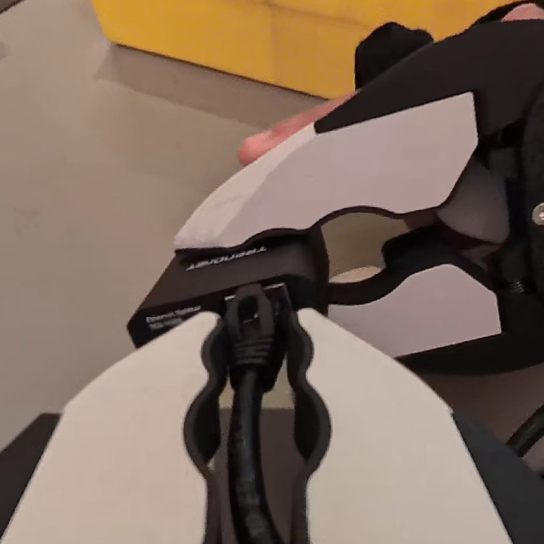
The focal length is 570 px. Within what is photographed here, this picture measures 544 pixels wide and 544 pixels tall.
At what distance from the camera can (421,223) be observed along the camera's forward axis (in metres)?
0.20

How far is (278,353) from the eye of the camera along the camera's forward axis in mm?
129

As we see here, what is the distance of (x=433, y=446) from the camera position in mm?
84

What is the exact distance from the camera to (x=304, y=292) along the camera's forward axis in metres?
0.14

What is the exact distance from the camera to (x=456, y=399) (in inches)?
8.87

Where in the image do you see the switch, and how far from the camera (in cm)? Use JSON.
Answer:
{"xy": [231, 280], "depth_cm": 14.7}

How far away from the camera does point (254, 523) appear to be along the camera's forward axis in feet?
0.27

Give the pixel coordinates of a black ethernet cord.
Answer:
(249, 447)

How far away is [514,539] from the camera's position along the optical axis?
68 millimetres

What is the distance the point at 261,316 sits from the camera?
13.1cm
